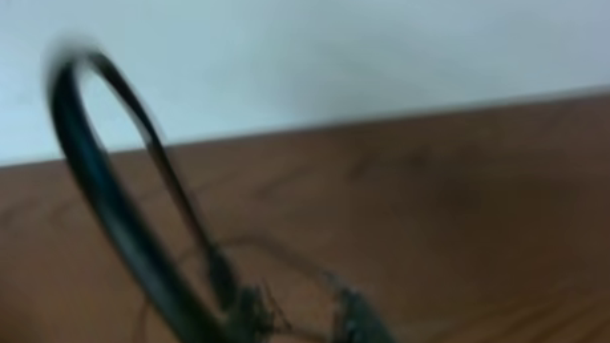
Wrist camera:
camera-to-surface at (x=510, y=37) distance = 0.55 m
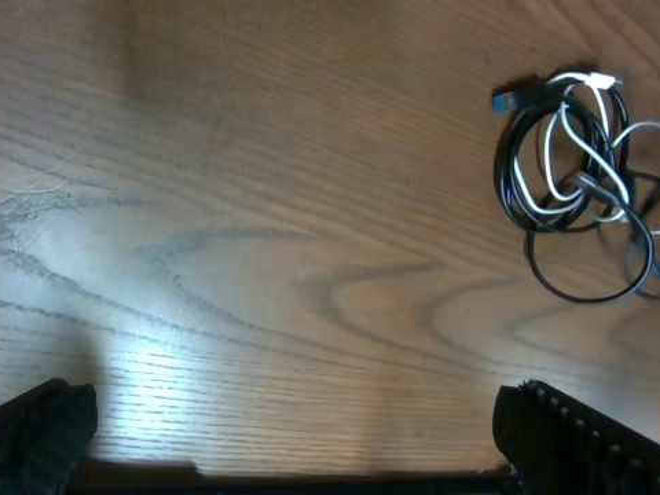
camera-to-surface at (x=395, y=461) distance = 0.40 m
